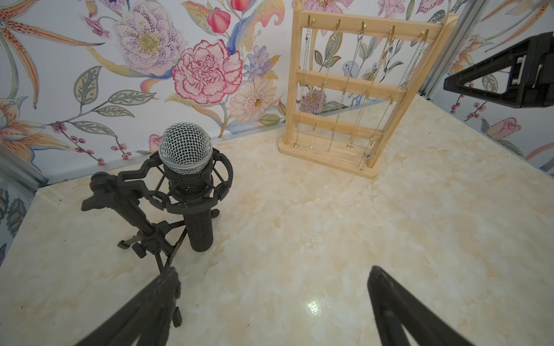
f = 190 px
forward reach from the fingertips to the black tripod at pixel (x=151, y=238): 13.4 centimetres
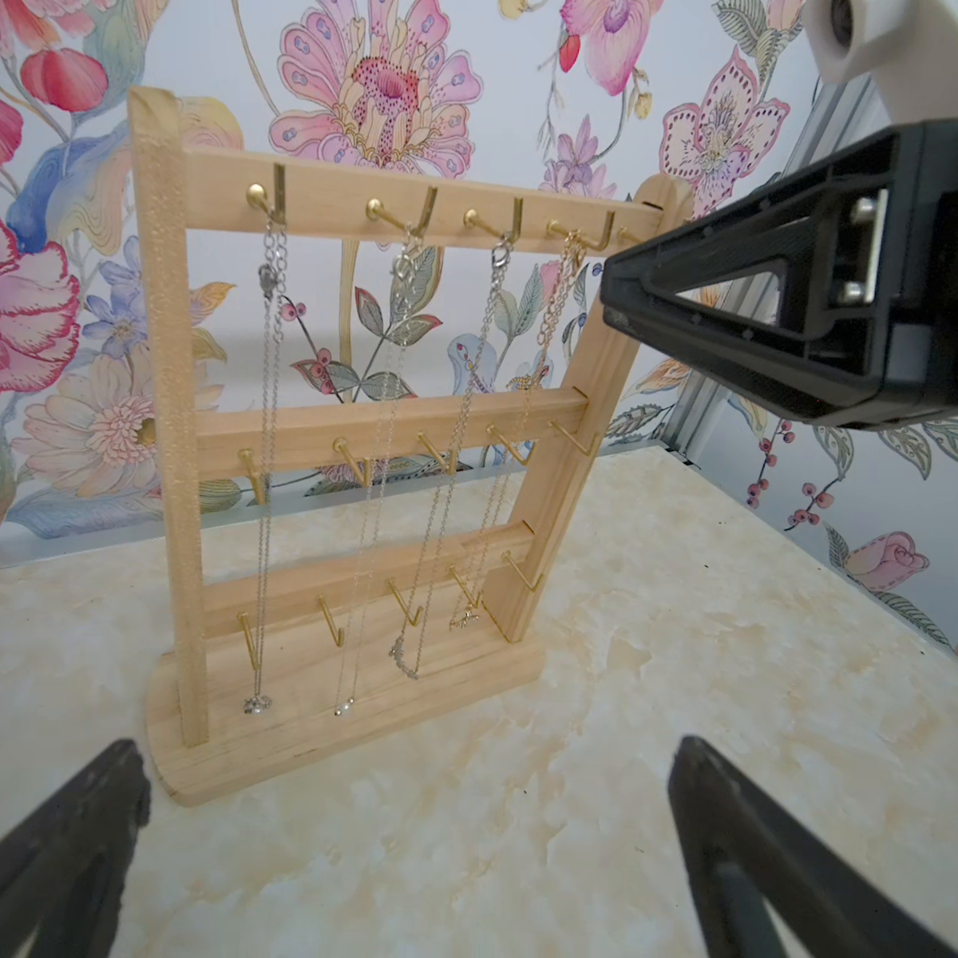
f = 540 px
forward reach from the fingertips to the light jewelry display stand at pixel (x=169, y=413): 11.0 centimetres
